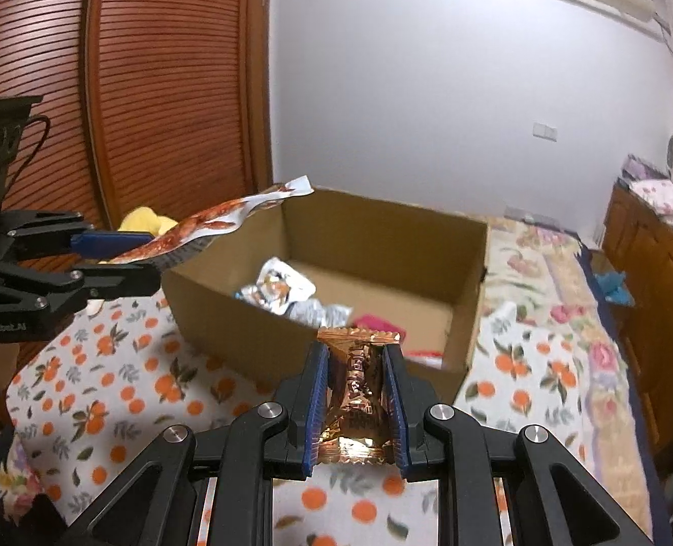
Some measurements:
Subtracting the depth of the surface at <171, 240> from that of the surface at <396, 149> gives 1.8 metres.
The surface at <396, 149> lies at a distance from the surface at <390, 18> of about 0.9 metres.
From where the picture was taken, the surface at <491, 172> is about 1.8 metres away.
The surface at <115, 342> appears at a camera distance of 0.3 metres.
In this image, the depth of the surface at <390, 18> is roughly 1.5 metres.
The photo places the surface at <224, 28> at a depth of 0.9 metres.
The 3D distance between the surface at <224, 28> and the surface at <491, 172> comes to 1.8 metres.
